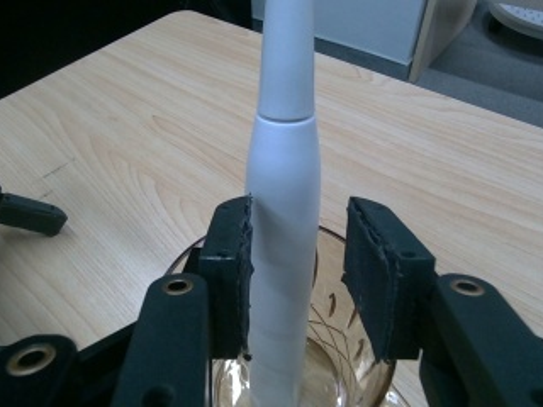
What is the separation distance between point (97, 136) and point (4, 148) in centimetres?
8.5

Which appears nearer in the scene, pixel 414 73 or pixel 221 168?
pixel 221 168

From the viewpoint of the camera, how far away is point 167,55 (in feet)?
1.373

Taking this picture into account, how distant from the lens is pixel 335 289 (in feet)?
0.503

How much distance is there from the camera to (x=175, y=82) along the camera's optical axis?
1.246 ft

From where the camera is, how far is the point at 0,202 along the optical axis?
234 millimetres

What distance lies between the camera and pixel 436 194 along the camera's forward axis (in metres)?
0.272

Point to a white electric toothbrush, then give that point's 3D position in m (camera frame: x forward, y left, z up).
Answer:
(284, 221), at (0.092, -0.003, -0.004)

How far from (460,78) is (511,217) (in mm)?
1317

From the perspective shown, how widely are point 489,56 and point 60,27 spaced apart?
153.6cm

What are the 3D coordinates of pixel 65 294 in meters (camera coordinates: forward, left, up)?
(0.233, 0.132, -0.058)

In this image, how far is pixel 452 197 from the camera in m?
0.269

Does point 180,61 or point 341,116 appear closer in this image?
point 341,116

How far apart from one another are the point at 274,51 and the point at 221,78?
0.321 m

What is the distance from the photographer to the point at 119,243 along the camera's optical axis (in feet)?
0.838

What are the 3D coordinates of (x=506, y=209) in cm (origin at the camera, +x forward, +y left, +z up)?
(26.0, -16.6, -0.4)

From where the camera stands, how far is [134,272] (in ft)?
0.790

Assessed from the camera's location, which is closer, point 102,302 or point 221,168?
point 102,302
